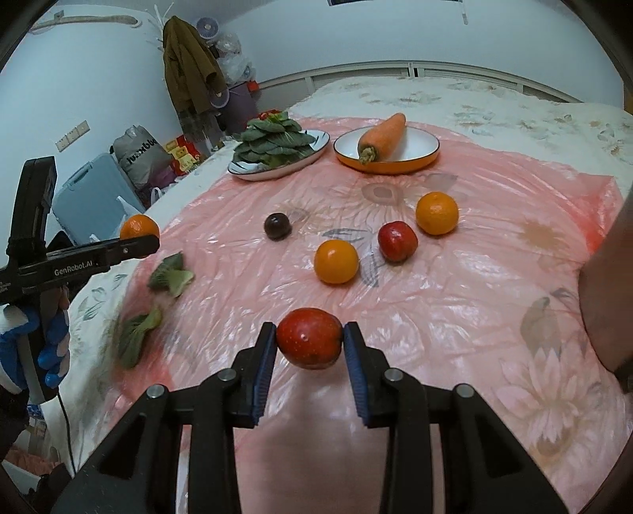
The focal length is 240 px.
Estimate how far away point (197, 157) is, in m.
1.527
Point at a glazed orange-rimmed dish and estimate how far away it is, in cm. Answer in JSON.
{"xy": [419, 158], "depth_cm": 28.1}
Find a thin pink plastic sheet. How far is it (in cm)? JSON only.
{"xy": [455, 293], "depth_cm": 16.6}
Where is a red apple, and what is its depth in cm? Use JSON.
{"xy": [309, 343], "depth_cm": 10.5}
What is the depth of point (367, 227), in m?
0.239
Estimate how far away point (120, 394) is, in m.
0.164
